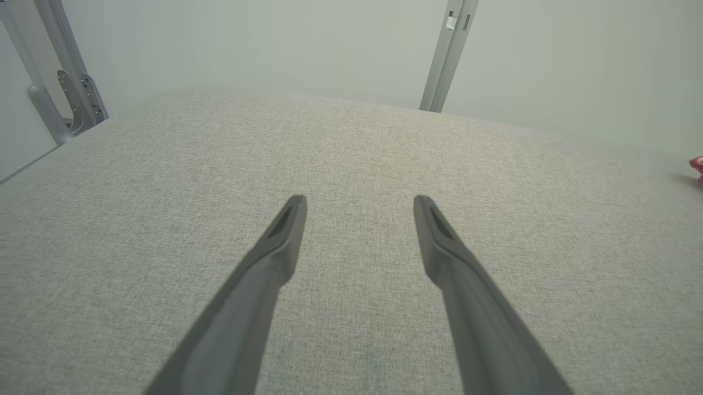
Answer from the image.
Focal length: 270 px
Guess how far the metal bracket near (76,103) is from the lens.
0.720 m.

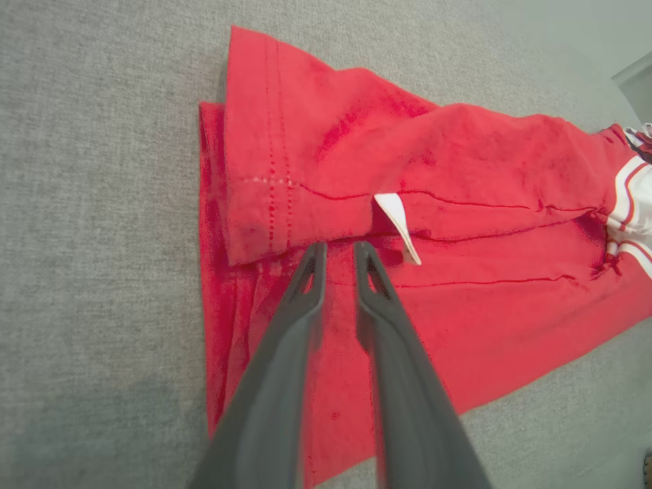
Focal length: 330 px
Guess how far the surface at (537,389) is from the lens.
0.189 m.

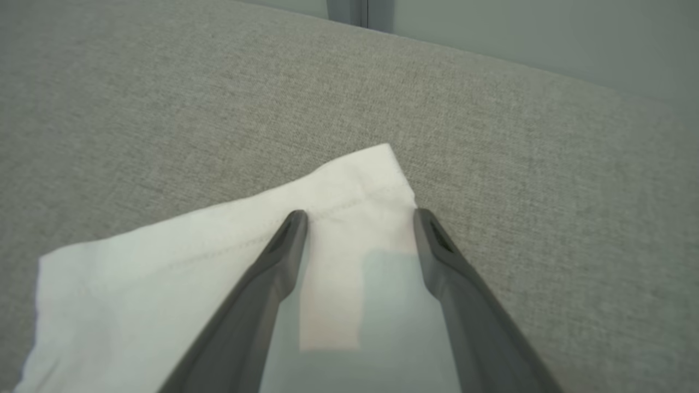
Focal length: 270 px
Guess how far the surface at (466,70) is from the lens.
0.141 m.

